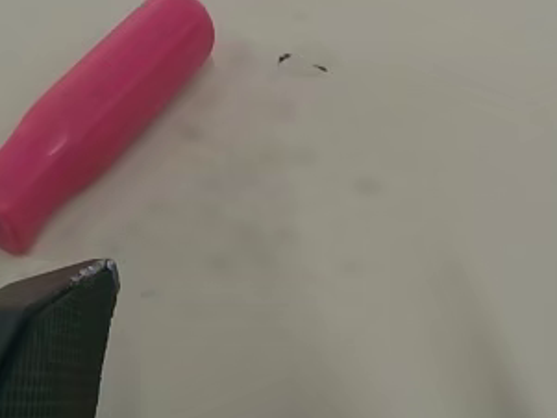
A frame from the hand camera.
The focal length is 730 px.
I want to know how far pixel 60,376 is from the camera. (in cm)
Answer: 7.9 centimetres
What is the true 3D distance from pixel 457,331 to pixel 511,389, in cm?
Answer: 1.6 centimetres
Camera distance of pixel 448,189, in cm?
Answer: 17.8 centimetres
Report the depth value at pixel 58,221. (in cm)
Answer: 16.9 centimetres
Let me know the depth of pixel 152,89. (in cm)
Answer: 18.9 centimetres
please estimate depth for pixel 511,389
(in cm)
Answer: 14.1 centimetres
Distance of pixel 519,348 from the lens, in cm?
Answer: 14.7 centimetres
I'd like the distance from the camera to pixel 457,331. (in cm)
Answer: 15.0 centimetres
